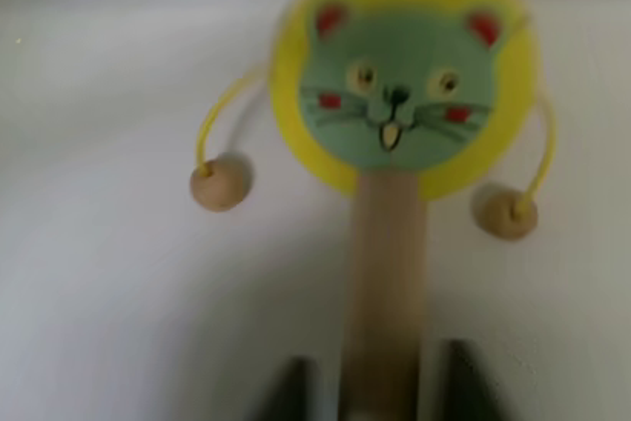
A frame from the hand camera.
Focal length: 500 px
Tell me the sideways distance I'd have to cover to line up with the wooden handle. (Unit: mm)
9 mm to the right.
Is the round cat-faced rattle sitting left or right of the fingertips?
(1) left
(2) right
2
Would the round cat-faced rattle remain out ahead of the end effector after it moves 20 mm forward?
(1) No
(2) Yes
2
